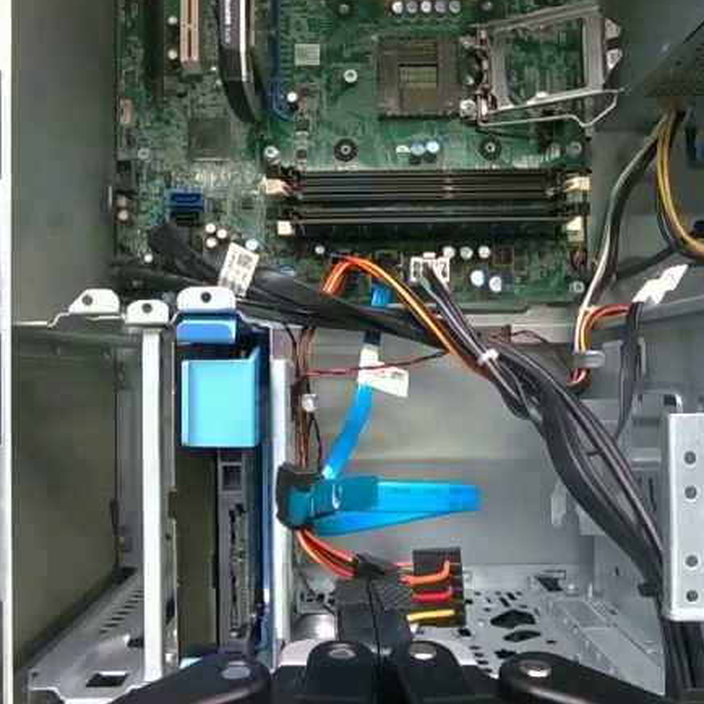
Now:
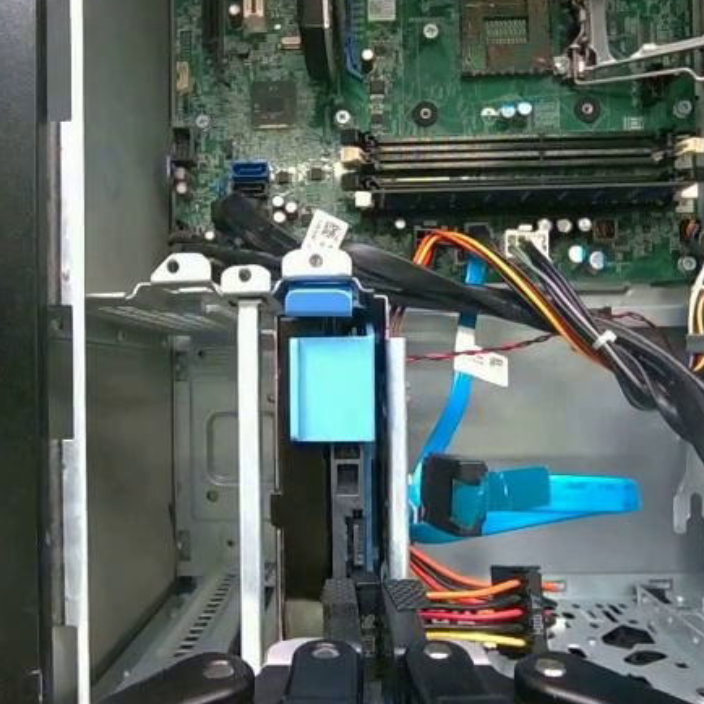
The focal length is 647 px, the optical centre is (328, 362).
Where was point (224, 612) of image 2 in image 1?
hidden
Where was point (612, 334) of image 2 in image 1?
[494, 352]
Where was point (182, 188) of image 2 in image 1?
[124, 215]
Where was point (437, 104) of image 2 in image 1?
[356, 141]
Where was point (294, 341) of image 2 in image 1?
[186, 363]
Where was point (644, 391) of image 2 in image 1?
[520, 402]
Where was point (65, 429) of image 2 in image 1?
out of view
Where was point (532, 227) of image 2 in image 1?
[436, 255]
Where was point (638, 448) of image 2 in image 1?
[537, 452]
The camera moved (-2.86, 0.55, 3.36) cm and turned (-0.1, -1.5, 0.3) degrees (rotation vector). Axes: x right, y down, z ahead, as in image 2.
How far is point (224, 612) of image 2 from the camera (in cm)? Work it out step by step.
Match in image 1: hidden, so can't triangulate
Estimated depth ≈ 25.3 cm
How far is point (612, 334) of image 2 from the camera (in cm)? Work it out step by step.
Match in image 1: (494, 352)
Lens distortion: small
Without the rotation = (494, 352) rotated by (0.1, 1.5, -0.3) degrees = (512, 350)
Shift in x = 512 − 612 = -100 px
Pixels from centre = 512 − 328 = 184 px
Depth = (focal length × move right − pixels from centre × move ahead) ÷ shift = (647 × (-2.86) − 184 × 3.36) ÷ (-100) = (-1850.42 − 618.24) ÷ (-100) = -2468.66 ÷ (-100) = 24.7 cm
